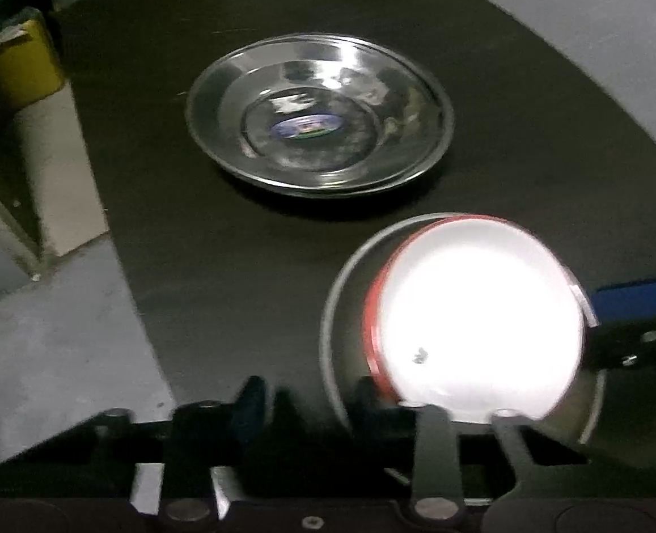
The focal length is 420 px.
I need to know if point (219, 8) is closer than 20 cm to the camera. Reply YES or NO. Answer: NO
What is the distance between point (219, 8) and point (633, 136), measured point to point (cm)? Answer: Roughly 43.7 cm in a straight line.
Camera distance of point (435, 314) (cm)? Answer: 15.9 cm from the camera.
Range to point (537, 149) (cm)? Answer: Looks like 29.2 cm.
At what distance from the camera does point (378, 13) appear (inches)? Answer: 14.7 in.
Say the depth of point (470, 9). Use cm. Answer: Around 40.6 cm.
